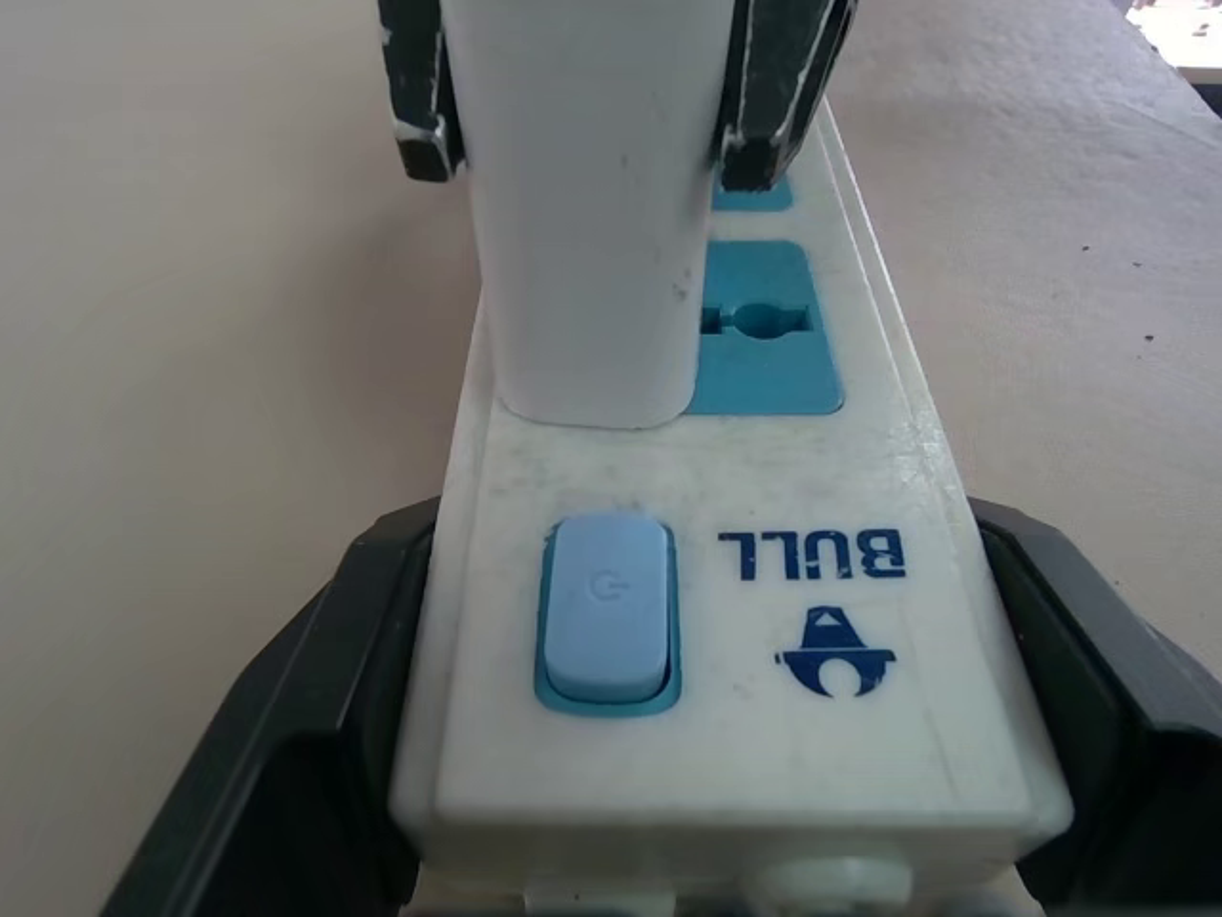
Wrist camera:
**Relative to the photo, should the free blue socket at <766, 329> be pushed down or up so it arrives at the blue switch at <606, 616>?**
down

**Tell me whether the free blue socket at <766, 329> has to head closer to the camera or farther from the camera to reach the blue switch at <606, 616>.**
closer

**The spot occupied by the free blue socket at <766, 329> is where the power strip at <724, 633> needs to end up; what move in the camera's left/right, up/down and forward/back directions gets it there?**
right 0.010 m / up 0.034 m / forward 0.032 m

